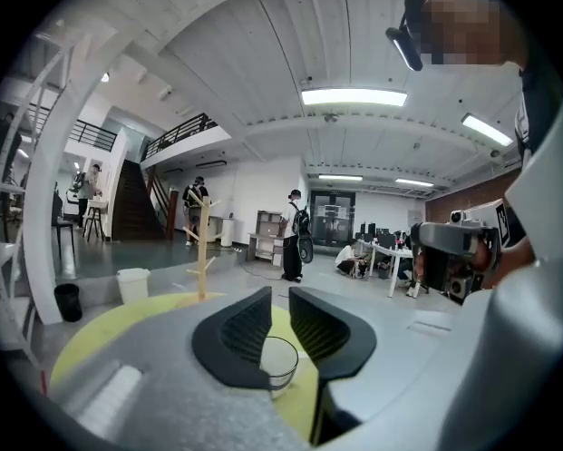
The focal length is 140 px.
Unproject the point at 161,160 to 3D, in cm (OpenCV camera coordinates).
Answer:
(-424.4, -228.9, 363.5)

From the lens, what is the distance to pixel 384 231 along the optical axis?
3077 mm

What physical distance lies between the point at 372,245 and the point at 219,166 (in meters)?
5.256

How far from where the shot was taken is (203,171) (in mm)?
4510

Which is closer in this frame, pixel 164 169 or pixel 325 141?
pixel 325 141

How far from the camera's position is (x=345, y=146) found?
2.860m

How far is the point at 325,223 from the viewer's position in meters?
5.969

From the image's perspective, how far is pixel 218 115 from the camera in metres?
1.879

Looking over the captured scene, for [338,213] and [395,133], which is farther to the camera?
[338,213]

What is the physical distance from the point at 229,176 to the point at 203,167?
1.133 metres

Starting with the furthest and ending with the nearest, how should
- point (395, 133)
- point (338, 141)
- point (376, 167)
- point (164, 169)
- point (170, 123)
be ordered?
1. point (170, 123)
2. point (164, 169)
3. point (376, 167)
4. point (338, 141)
5. point (395, 133)

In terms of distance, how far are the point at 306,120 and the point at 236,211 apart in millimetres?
3009

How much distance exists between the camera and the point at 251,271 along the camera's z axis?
272.6cm

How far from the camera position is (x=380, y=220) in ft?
16.936

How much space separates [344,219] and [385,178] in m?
2.384

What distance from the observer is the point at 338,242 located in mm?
5787

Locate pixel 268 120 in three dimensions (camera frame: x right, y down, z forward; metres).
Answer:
(-0.253, -2.083, 2.293)

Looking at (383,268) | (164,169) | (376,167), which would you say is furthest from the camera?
(164,169)

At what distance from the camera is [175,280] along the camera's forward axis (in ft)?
5.581

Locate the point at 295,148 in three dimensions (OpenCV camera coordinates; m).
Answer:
(0.358, -2.036, 3.302)

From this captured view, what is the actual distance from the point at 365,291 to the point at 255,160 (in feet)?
14.356

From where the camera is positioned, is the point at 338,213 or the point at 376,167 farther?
the point at 338,213

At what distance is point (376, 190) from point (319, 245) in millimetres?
3448
